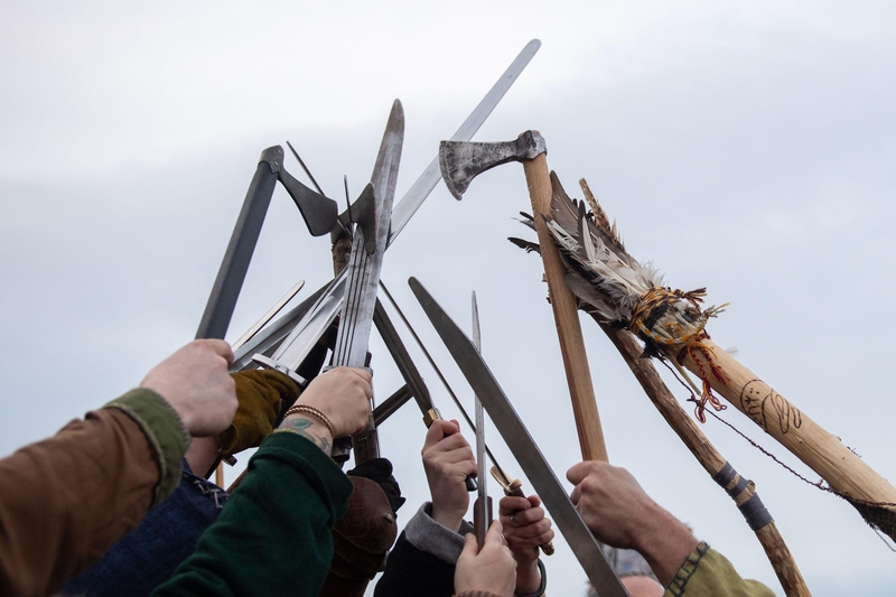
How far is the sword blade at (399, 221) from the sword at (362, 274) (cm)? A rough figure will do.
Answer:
12
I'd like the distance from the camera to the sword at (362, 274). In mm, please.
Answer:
1167
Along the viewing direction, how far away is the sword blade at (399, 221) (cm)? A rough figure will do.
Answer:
126
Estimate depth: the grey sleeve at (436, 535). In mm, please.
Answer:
1118
